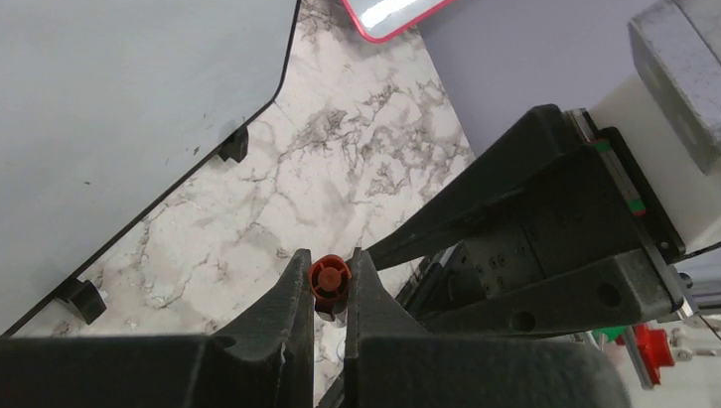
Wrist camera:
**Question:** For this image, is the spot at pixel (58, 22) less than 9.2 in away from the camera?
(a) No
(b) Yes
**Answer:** (b)

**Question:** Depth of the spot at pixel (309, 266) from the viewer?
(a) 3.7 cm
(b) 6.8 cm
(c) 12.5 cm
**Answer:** (c)

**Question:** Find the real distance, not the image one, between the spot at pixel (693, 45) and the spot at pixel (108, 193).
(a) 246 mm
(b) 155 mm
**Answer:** (a)

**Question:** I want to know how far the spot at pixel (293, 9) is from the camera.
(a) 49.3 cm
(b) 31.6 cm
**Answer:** (b)

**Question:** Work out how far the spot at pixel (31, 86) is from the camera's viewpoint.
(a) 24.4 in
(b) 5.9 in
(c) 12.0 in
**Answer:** (b)

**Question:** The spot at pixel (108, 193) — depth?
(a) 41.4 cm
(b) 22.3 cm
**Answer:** (b)

